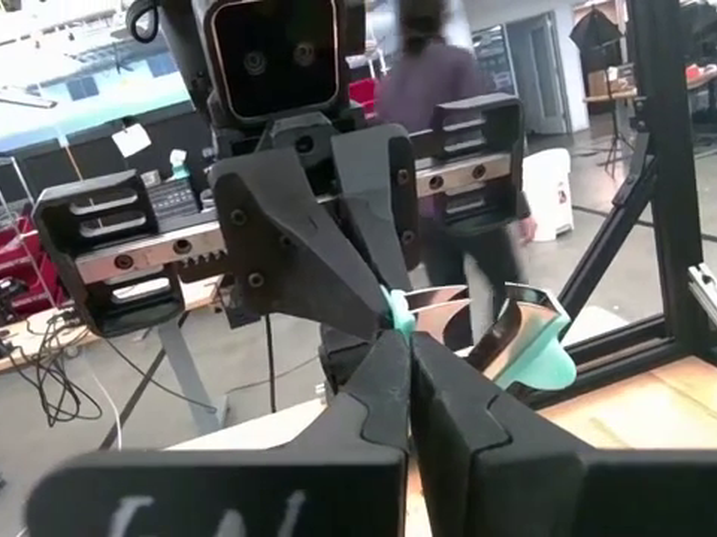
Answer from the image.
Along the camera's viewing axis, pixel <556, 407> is 52.1 centimeters out.
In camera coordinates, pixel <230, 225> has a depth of 16.1 centimeters.
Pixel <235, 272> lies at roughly 16.7 centimeters from the camera.
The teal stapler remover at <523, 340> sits 12.0 centimeters from the camera.
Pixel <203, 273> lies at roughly 18.3 centimeters from the camera.
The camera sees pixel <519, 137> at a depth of 20.4 centimeters.
